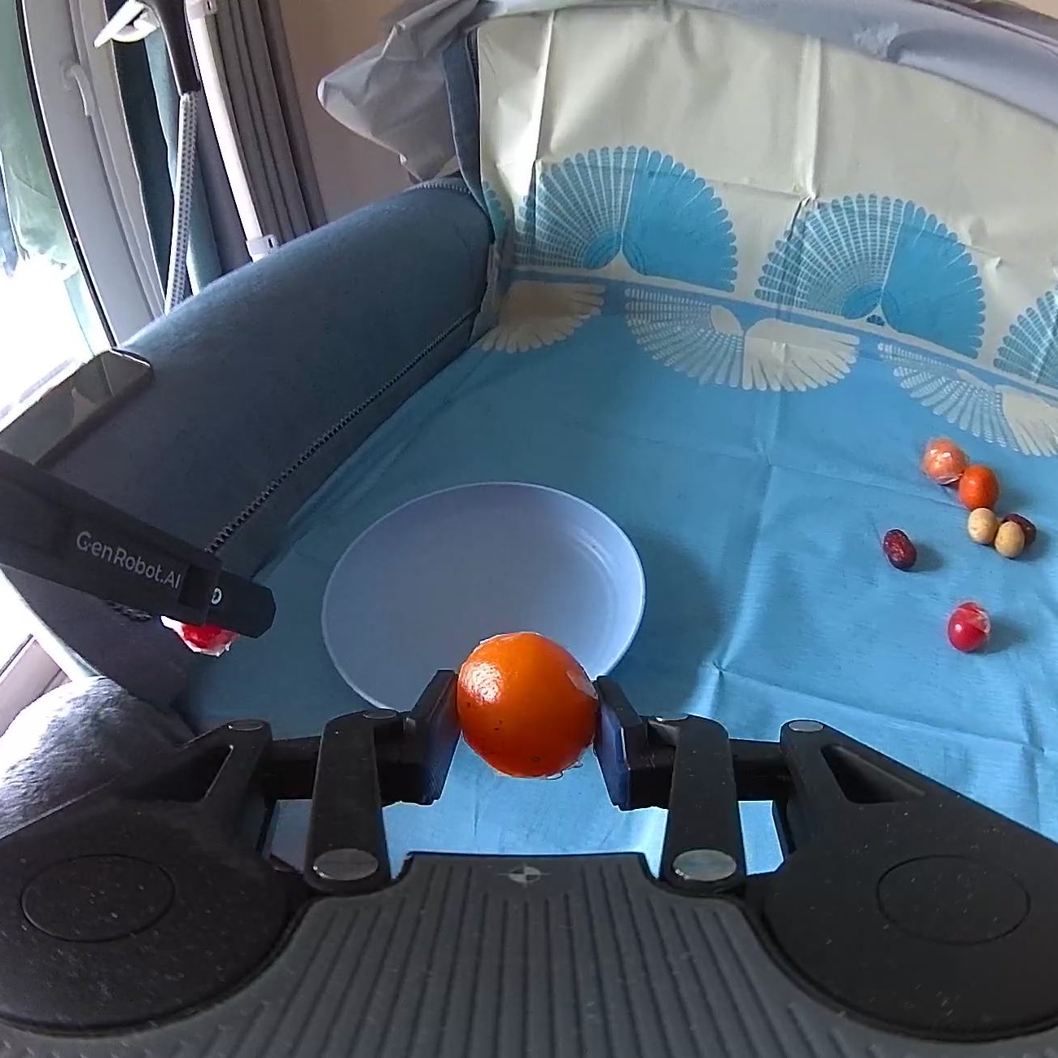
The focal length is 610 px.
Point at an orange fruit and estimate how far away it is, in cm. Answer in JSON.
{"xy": [525, 703], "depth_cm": 12.2}
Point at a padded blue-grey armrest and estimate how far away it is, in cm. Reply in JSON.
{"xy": [299, 351], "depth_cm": 45.6}
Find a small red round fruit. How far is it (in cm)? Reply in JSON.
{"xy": [968, 622], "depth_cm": 31.3}
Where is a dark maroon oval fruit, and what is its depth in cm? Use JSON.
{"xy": [900, 553], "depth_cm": 37.2}
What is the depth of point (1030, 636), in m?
0.316
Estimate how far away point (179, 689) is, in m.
0.329
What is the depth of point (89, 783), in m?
0.235
